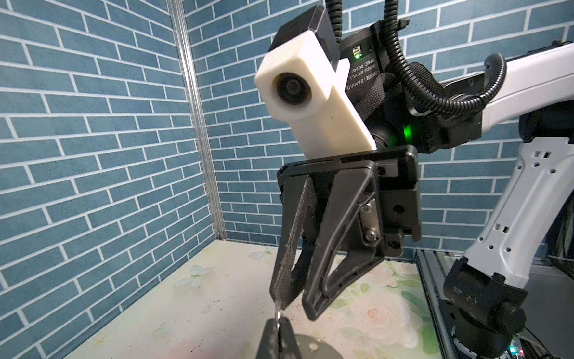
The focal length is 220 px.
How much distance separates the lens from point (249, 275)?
2.051 feet

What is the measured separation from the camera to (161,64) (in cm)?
70.5

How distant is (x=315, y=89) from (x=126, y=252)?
2.250ft

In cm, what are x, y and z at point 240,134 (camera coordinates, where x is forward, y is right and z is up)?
(79.6, -17.2, 14.5)

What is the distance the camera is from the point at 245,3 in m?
0.690

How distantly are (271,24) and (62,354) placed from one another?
0.930m

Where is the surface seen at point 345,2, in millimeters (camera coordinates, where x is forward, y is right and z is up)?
(602, 146, 410)

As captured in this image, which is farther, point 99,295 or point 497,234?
point 99,295

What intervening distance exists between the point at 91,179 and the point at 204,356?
0.461 meters

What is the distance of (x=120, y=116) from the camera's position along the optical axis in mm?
577

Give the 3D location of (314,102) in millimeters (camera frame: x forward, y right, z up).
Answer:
(117, 13, 36)

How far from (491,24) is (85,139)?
0.932 m

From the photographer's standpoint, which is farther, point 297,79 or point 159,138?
point 159,138

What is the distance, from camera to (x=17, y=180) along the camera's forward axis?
38.9 centimetres

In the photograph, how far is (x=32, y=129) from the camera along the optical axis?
417 millimetres

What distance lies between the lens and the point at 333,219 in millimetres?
120

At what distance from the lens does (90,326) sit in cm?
47.7

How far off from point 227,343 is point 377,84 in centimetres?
49.2

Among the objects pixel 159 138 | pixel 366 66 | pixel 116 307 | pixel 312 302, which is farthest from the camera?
pixel 159 138

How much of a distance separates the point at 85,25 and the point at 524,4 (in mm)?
941

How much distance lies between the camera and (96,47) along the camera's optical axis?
0.537 meters

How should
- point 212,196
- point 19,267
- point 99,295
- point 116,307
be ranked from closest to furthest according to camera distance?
point 19,267 < point 99,295 < point 116,307 < point 212,196
